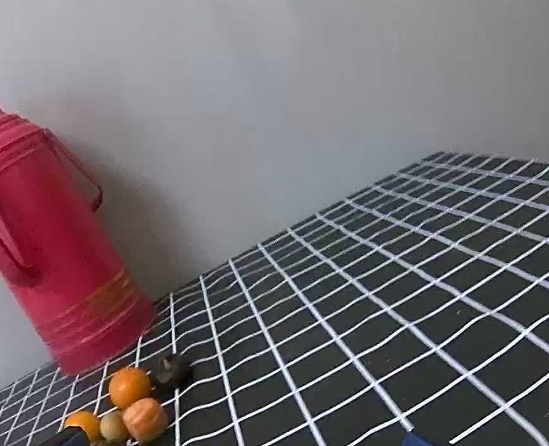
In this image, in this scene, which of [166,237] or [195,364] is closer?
[195,364]

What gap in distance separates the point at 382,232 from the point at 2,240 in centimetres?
43.2

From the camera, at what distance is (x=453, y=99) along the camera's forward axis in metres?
0.760

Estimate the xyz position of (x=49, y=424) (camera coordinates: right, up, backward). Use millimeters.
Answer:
(-249, -213, -447)

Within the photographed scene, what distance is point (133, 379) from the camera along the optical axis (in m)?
0.393

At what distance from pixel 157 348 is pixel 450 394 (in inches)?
13.96

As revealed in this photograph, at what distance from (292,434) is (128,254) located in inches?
18.72

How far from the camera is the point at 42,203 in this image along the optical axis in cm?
51.8

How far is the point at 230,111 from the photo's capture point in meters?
0.694

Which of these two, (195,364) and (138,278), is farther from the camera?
(138,278)

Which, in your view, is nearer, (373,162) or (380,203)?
(380,203)

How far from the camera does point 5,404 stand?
1.876 ft

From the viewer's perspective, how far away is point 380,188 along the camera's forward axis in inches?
28.03

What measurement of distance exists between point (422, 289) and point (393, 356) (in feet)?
0.289

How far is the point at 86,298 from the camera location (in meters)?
0.541

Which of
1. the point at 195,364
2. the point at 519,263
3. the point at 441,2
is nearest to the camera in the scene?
the point at 519,263

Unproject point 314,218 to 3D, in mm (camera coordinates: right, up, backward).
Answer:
(59, 7, -707)

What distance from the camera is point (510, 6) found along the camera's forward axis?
0.763m

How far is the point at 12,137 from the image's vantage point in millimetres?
506

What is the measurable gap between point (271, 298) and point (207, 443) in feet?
0.710

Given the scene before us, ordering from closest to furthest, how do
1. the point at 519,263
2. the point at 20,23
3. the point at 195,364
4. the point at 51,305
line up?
the point at 519,263 → the point at 195,364 → the point at 51,305 → the point at 20,23

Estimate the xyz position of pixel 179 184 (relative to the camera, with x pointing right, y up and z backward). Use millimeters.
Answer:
(-139, 58, -691)

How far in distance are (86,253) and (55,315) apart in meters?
0.086
